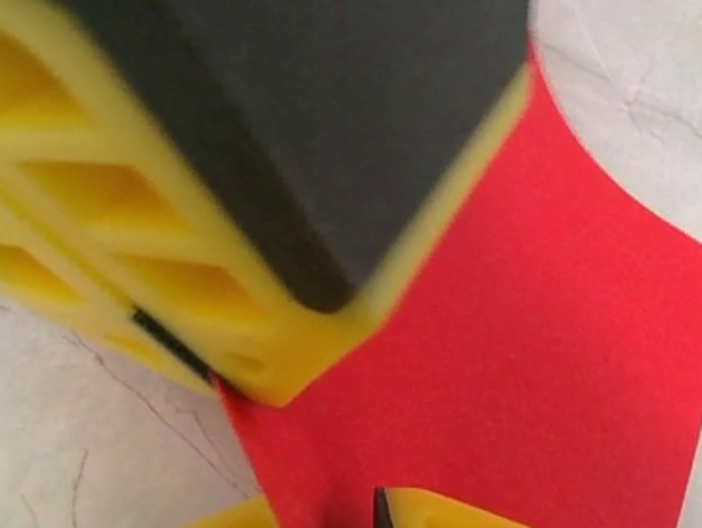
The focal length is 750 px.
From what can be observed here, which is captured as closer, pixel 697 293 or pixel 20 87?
pixel 20 87

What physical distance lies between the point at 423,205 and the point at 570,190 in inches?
4.76

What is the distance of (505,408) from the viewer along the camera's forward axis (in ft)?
0.424

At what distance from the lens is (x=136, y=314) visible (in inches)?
2.56

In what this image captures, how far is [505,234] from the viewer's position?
15.1 centimetres

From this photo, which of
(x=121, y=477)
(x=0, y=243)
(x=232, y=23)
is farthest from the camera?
(x=121, y=477)

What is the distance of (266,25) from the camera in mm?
35

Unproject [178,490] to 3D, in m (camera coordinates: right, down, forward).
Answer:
(-0.025, 0.033, 0.111)

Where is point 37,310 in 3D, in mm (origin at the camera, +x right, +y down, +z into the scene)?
(-31, 5, 74)

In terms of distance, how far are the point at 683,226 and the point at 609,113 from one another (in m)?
0.036

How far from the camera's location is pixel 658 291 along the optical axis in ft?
0.527

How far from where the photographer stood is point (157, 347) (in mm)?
70

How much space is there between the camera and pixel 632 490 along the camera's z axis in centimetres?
13.2

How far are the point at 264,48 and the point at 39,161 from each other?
19 mm

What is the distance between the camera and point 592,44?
0.211 meters

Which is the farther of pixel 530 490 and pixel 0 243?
pixel 530 490

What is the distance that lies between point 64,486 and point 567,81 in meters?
0.156

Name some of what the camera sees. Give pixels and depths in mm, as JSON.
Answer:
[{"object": "red paper", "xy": [559, 356], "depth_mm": 140}]
